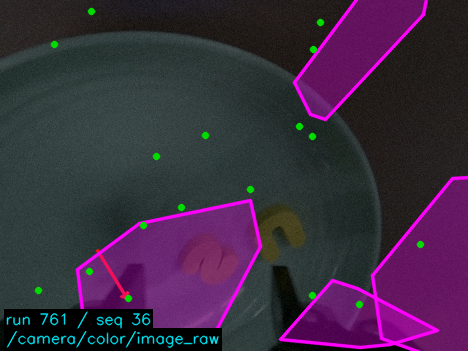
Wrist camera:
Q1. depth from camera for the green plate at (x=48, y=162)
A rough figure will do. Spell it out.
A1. Thirteen centimetres

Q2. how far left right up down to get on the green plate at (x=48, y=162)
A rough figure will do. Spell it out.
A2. Left by six centimetres, up by six centimetres

